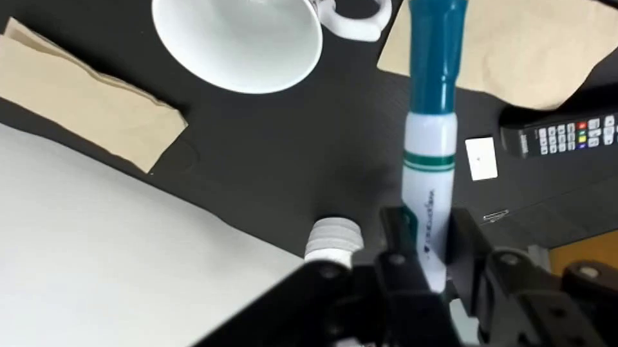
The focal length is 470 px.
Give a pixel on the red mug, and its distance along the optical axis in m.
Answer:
(238, 26), 0.321 m

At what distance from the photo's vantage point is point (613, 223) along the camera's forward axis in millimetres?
567

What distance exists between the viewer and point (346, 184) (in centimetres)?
55.1

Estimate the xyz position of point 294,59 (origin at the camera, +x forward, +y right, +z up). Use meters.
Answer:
(0.299, -0.009, 0.071)

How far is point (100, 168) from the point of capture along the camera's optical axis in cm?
59.9

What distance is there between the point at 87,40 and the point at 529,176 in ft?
1.483

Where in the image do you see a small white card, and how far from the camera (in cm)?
[480, 159], 48.7 cm

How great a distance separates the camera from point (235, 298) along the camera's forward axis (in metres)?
0.678

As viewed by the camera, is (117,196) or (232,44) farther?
(117,196)

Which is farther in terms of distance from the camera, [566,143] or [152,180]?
[152,180]

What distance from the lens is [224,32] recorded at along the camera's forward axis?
0.312 metres

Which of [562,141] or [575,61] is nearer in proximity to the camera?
[575,61]

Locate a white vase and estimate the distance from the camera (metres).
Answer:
(335,238), 0.596 metres

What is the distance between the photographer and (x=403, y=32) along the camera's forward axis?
1.206 ft

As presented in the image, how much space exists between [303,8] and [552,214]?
1.382ft

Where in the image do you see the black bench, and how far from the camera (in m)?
(283, 153), 0.514 m

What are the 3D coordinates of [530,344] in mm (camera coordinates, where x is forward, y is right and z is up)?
(90, 44, -34)

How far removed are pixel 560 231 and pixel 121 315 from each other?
1.850 ft

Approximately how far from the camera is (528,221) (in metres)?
0.577

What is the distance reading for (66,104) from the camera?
0.481 m

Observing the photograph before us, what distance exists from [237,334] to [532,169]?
47.1 cm

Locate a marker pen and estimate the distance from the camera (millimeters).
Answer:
[430, 141], 150 millimeters

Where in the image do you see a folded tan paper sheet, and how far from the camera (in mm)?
(84, 99), 470 mm
